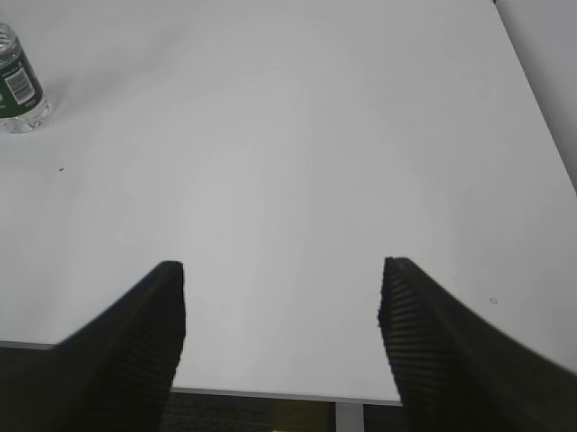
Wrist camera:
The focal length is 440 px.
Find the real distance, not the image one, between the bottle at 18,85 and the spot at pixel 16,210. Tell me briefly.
roughly 11.6 centimetres
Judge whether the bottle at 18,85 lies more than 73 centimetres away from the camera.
no
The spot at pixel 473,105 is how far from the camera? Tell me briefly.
Roughly 53.5 centimetres.
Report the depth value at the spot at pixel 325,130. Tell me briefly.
Approximately 49.1 centimetres.
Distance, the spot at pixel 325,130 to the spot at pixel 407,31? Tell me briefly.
~23.3 centimetres
